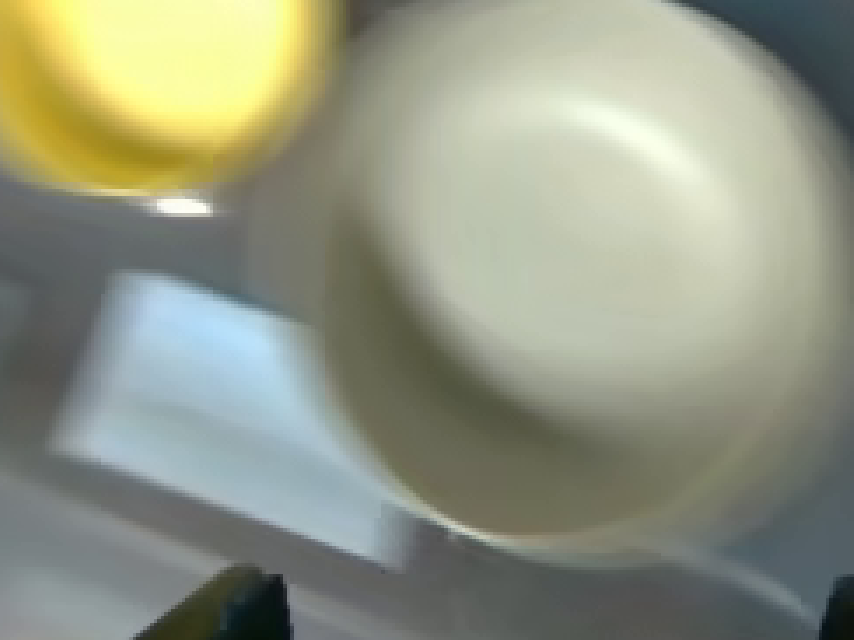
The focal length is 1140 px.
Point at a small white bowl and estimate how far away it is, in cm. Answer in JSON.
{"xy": [575, 239], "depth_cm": 38.3}
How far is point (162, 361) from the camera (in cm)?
41.9
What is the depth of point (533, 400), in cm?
37.6
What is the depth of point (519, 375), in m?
0.379
